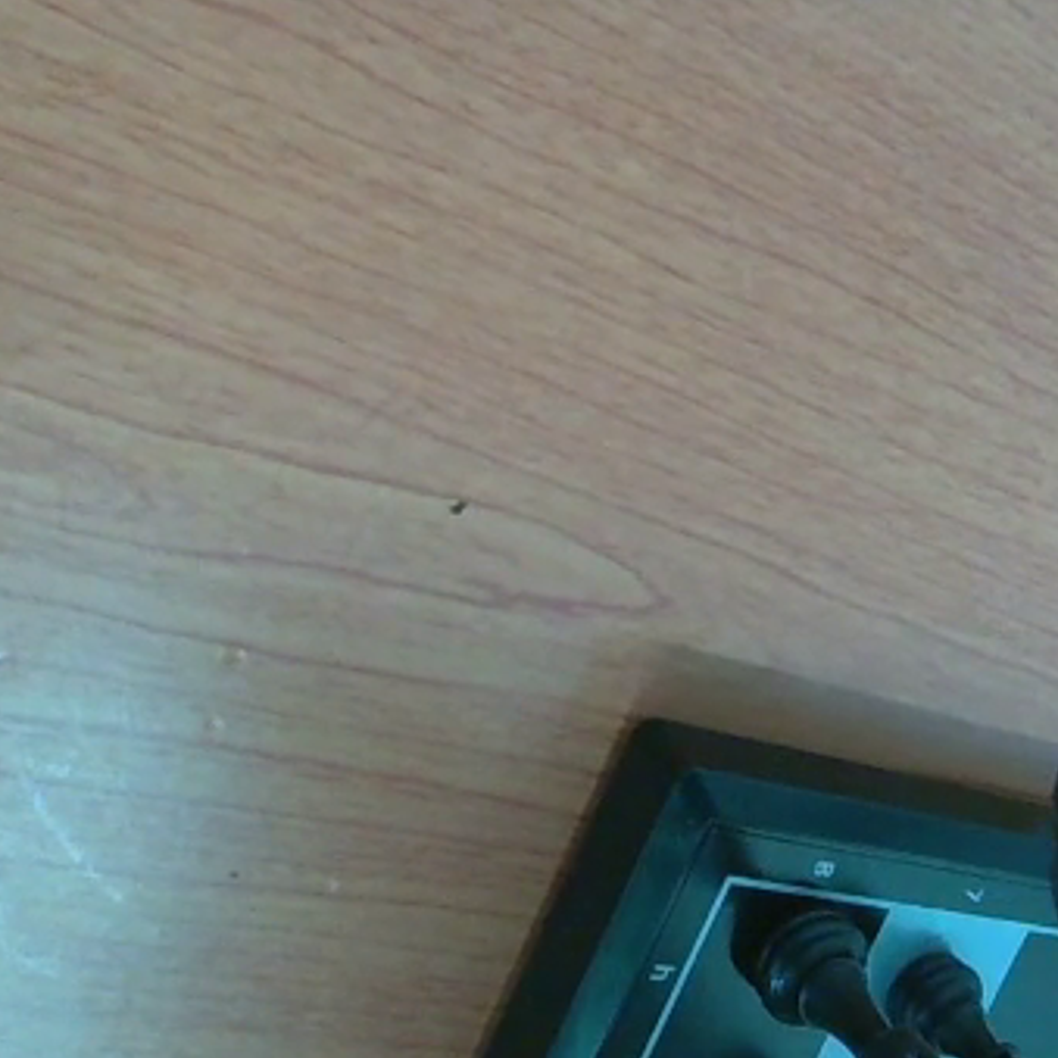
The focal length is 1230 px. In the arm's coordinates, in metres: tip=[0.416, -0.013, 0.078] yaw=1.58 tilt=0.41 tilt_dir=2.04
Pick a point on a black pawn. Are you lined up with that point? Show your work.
Black pawn: pixel (937, 994)
Going straight down, the gripper lands at: (310, 507)
Error right in the image ≈ 0.090 m
Error up in the image ≈ -0.086 m
Image right, in the arm's axes = (cos(yaw), sin(yaw)) = (cos(1.58), sin(1.58)) = (-0.009, 1.000)
Image up, in the arm's axes = (-sin(yaw), cos(yaw)) = (-1.000, -0.009)
Move = error right * image right + error up * image up = 0.090 * (-0.009, 1.000) + (-0.086) * (-1.000, -0.009) = (0.085, 0.091) m
Target = tip + move = (0.416, -0.013) + (0.085, 0.091) = (0.501, 0.078) m
Length of the move = sqrt(0.085^2 + 0.091^2) = 0.125 m
Lined up (within 0.02 m)? 0.125 >= 0.02, so no
